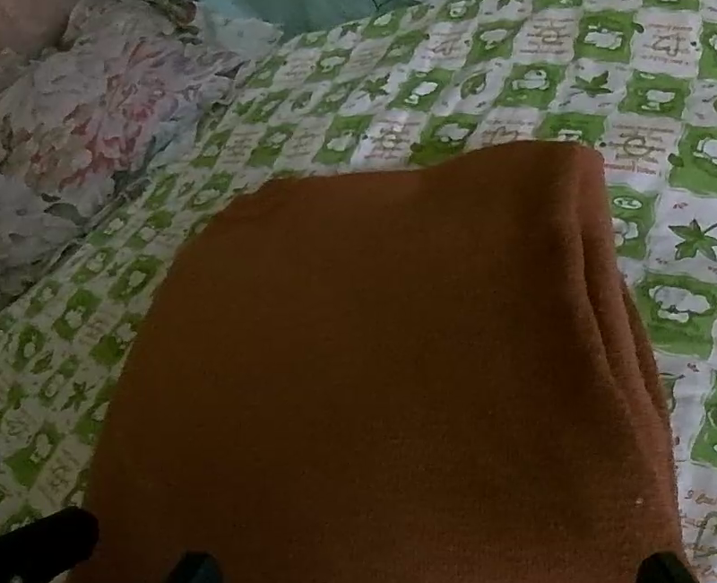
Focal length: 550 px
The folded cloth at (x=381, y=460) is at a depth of 17.4 centimeters.
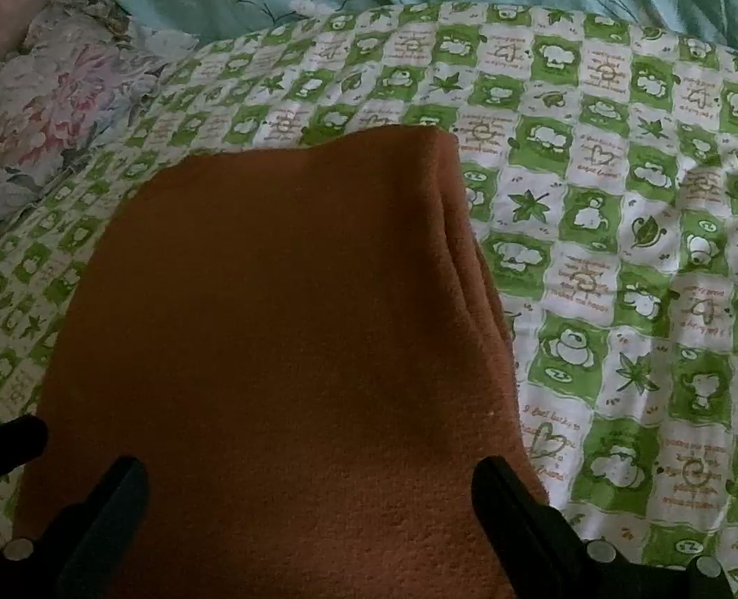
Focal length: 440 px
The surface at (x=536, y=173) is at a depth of 26.9 centimeters.
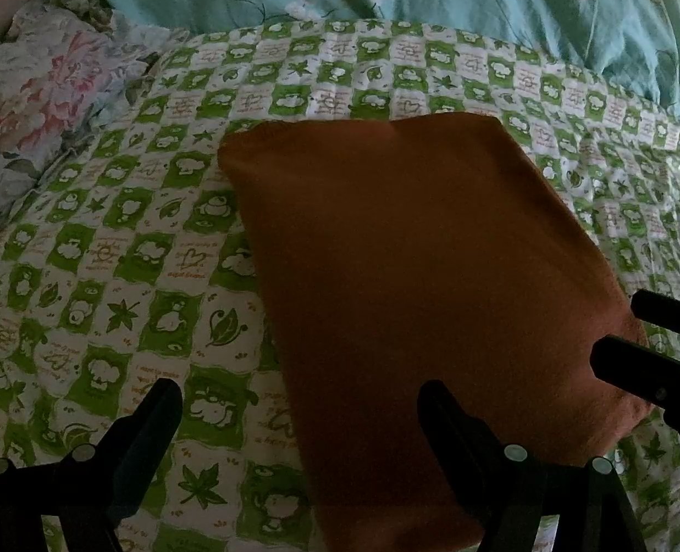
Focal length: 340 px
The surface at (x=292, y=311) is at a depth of 17.9 centimeters.
